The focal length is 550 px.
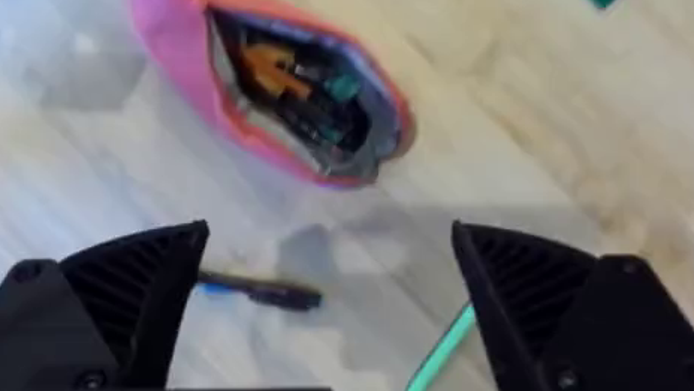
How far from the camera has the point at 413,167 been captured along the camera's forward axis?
41.0cm

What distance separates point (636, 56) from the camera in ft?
1.321

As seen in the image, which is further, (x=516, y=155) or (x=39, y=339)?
(x=516, y=155)

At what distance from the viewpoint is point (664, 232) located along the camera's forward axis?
1.315 ft

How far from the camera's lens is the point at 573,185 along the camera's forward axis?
40.4cm

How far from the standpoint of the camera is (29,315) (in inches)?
5.06

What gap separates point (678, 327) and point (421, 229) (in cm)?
28.4

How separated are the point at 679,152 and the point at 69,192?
45.9cm

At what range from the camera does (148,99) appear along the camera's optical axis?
422mm

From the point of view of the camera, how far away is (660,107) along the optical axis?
40.2cm

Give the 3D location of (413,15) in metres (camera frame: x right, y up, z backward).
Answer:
(0.050, 0.135, -0.412)

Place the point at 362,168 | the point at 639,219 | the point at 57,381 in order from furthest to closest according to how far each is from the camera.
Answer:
the point at 639,219 > the point at 362,168 > the point at 57,381

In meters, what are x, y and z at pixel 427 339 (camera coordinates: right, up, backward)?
(0.059, -0.106, -0.409)

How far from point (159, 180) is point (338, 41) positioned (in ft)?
0.621

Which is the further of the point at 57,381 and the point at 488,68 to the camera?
the point at 488,68

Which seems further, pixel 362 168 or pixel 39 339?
pixel 362 168

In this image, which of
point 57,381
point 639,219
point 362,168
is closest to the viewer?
point 57,381

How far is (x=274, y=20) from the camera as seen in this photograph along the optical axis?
1.051 feet

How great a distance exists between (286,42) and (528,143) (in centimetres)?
19.0

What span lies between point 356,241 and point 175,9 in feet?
0.676

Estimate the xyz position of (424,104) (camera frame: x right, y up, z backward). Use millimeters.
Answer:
(57, 68, -411)

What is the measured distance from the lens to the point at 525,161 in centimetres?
40.6

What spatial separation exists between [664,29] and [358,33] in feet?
0.725
